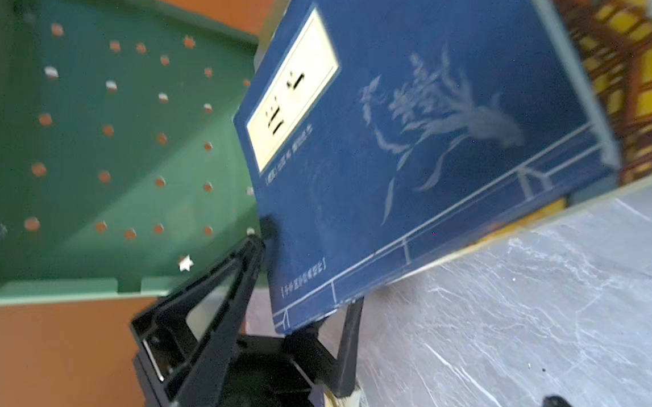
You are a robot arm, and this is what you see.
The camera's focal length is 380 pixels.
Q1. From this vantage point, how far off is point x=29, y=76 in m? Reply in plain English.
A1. 0.267 m.

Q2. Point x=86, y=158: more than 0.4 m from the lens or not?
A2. no

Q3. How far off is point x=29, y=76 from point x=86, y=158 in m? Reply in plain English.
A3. roughly 0.055 m

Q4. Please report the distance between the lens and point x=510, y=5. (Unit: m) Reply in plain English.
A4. It's 0.100 m away.

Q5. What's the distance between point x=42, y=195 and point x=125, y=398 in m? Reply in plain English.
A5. My estimate is 0.508 m.

